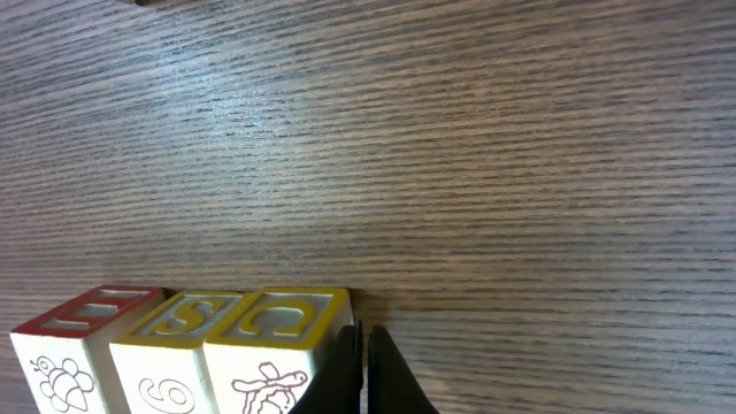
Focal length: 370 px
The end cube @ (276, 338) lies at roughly 9 centimetres from the camera.
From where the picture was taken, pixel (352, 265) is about 11 centimetres away.
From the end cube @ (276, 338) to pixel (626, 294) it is 8 centimetres.
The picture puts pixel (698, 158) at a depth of 8 centimetres.
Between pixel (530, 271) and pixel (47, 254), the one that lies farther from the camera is pixel (47, 254).
